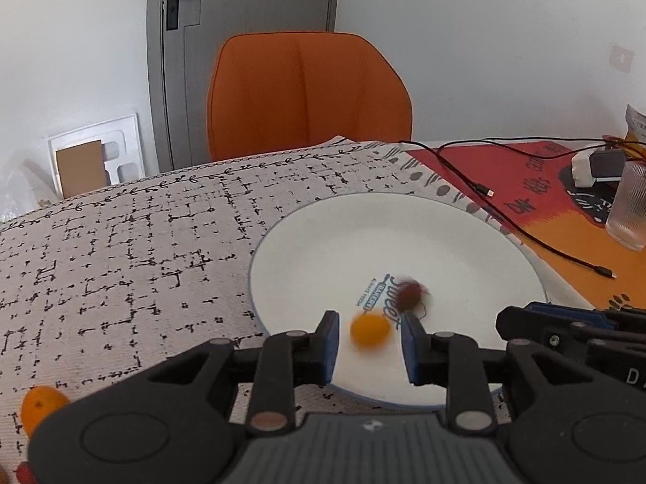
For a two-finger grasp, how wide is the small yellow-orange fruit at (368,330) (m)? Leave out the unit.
0.025
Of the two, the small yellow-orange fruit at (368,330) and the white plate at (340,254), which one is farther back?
white plate
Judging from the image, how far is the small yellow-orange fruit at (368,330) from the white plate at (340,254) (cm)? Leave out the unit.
8.5
